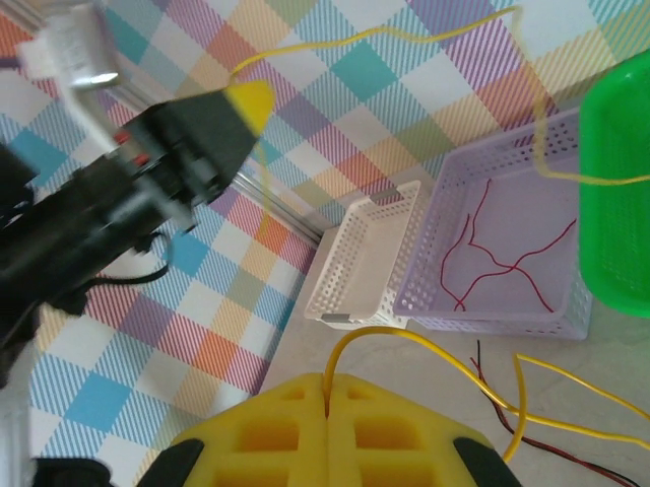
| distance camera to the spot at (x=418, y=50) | 614 mm. |
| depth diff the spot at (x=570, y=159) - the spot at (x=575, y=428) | 207 mm. |
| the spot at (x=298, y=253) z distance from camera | 1135 mm. |
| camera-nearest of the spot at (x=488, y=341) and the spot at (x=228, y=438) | The spot at (x=228, y=438). |
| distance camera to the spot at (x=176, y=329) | 878 mm. |
